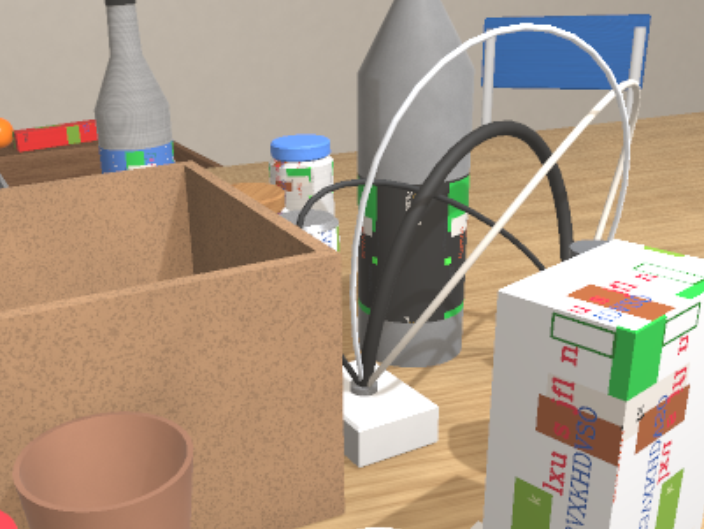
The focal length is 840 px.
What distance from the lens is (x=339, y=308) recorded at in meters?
0.47

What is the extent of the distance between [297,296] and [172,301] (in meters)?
0.07

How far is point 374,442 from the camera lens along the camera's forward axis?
56.5cm

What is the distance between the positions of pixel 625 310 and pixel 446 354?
0.35 metres

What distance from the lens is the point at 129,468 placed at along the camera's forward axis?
42.3 centimetres

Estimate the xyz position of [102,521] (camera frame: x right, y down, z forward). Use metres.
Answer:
(-0.105, 0.109, 0.343)

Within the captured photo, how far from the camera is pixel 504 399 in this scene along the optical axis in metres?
0.41

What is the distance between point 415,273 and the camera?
67.7 centimetres

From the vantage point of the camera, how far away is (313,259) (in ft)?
1.48

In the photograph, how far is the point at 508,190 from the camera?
1202 mm

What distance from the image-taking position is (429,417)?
1.919 ft

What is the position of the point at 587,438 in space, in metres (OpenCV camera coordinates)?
(0.102, 0.076, 0.382)

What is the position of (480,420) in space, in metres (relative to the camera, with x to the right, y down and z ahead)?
(0.092, 0.114, 0.627)

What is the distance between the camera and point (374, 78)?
638 mm
